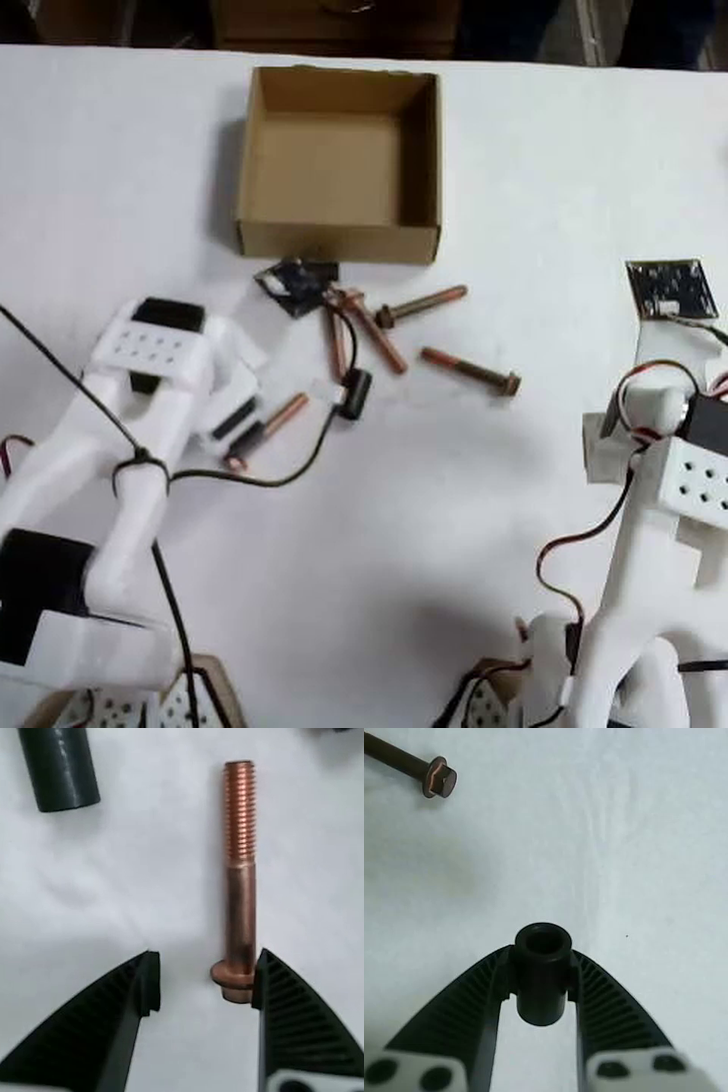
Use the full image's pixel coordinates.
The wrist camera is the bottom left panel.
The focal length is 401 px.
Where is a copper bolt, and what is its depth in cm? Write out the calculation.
Location: (239, 871)
Endpoints: (231, 1001), (246, 761)
Span in the image = sqrt((246 - 231)^2 + (1001 - 761)^2) = 240 px
Real span ≈ 8.1 cm
Depth = focal length * real span / span in the image = 401 * 8.1 / 240 = 13.5 cm
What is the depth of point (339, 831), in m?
0.131
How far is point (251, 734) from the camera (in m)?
0.122
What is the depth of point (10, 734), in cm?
12.4
